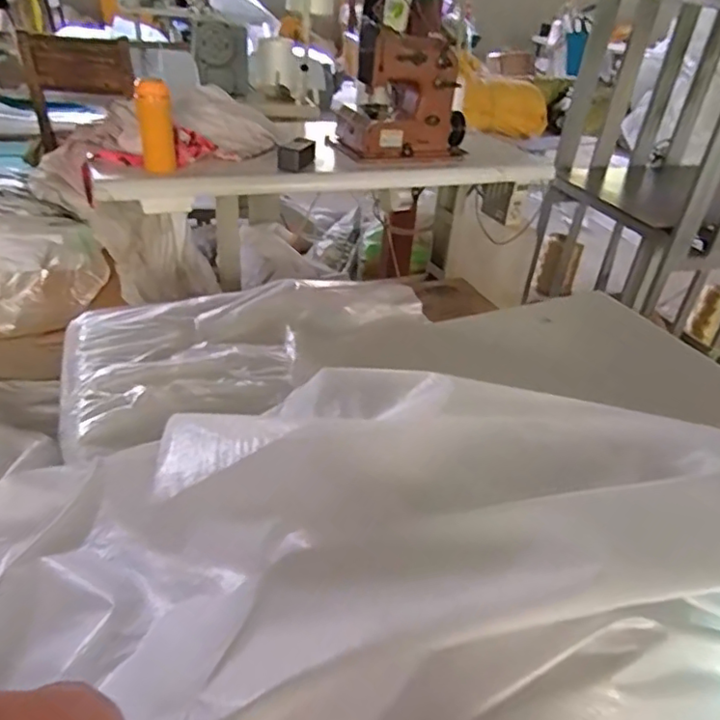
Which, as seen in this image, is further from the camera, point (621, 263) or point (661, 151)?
point (621, 263)

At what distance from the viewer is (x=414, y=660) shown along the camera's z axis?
0.371m

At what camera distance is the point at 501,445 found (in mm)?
512

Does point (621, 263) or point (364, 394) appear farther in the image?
point (621, 263)

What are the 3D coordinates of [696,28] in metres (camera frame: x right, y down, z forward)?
(0.975, -0.960, 1.690)

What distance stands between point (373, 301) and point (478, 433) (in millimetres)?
797

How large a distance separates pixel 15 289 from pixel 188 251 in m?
0.484

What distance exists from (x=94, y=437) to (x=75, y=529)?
0.192 metres

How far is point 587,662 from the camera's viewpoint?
36.1cm

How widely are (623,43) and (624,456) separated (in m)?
1.634

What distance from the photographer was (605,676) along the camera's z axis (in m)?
0.353

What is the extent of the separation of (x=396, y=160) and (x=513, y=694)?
4.087 ft

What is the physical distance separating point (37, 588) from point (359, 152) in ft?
3.597

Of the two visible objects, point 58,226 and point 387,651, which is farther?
point 58,226

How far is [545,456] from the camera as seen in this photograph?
1.695 ft

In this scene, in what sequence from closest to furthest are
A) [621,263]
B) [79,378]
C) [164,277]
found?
[79,378]
[164,277]
[621,263]

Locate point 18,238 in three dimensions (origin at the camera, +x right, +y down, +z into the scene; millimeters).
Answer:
(-912, -324, 1578)

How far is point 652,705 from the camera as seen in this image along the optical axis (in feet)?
1.160

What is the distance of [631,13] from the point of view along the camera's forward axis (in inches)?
65.91

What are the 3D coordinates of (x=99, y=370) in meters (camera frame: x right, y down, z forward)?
(-0.462, 0.018, 1.043)

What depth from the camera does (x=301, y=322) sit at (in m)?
1.229

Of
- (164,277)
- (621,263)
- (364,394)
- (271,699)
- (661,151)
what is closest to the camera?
(271,699)

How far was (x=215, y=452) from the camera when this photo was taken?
1.690 ft
